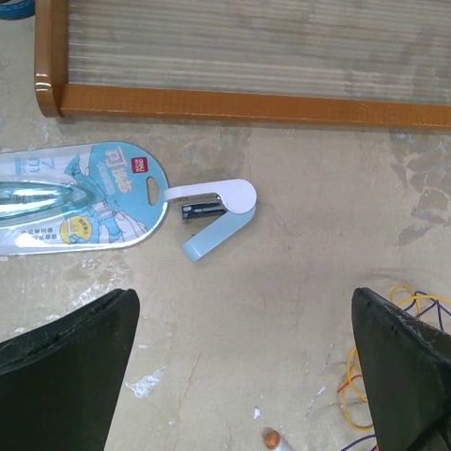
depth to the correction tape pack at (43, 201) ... 11.0 inches.
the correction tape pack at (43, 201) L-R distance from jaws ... Left 5.8 inches.
